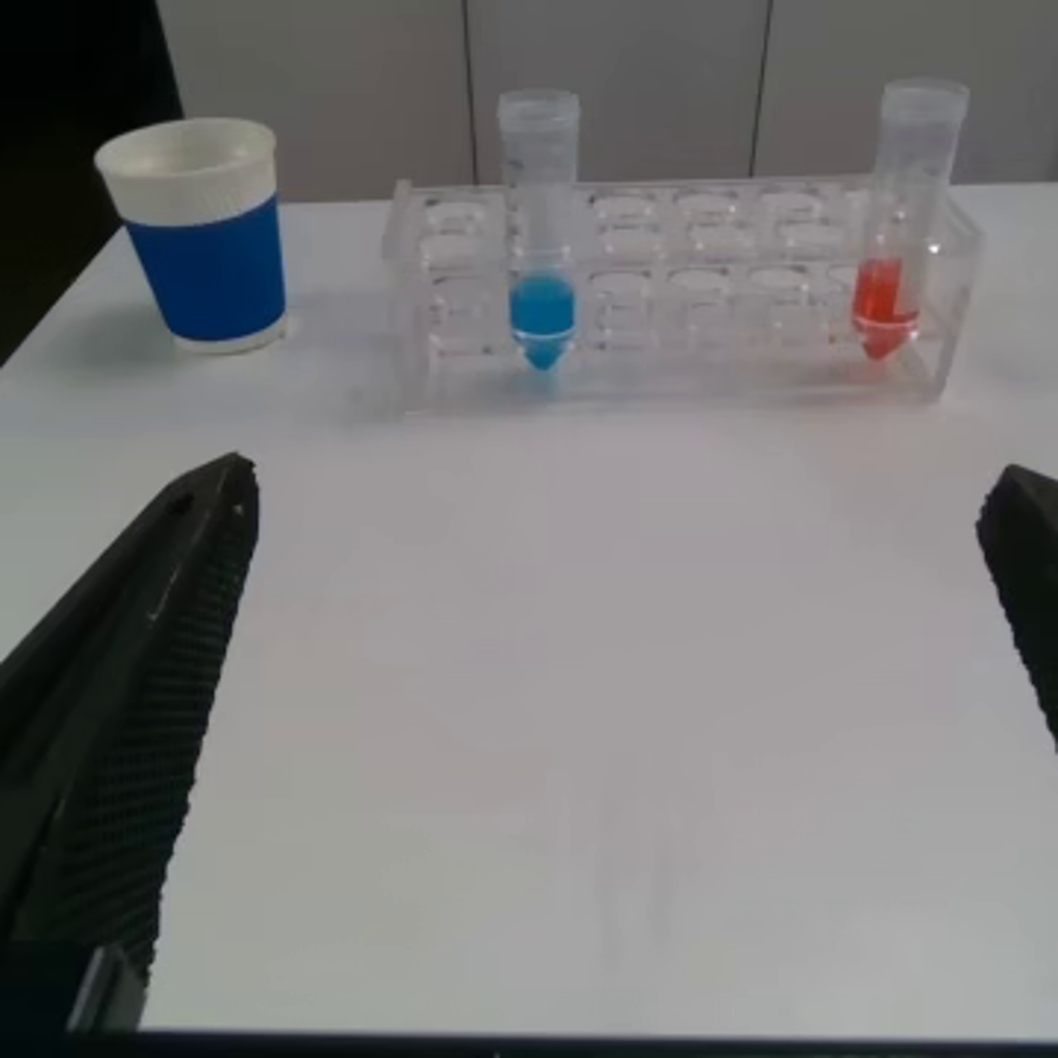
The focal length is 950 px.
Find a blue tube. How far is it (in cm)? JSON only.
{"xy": [545, 265], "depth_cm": 39.1}
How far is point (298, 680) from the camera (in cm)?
30.3
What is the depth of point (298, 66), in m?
1.153
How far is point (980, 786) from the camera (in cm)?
26.5
